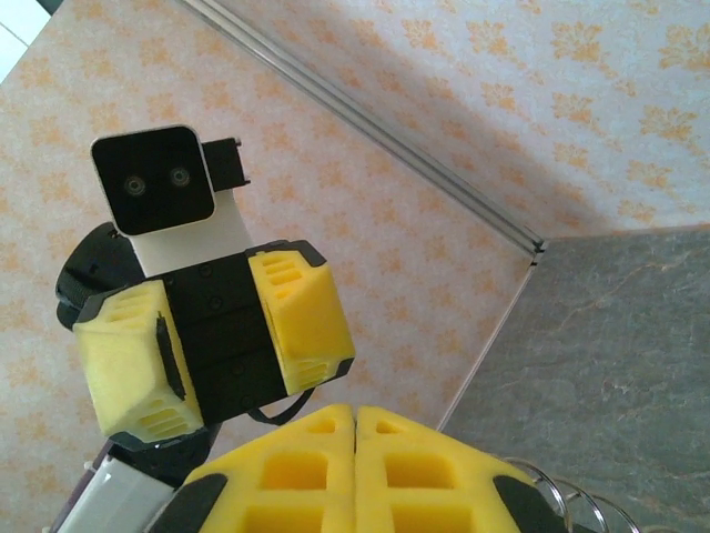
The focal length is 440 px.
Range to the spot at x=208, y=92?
76 centimetres
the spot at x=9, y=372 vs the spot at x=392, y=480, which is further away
The spot at x=9, y=372
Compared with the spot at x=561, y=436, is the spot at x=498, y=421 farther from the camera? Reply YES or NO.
YES
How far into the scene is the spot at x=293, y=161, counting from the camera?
79 centimetres
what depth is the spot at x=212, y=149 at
19 centimetres
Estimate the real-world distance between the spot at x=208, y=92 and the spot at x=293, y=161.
19 centimetres
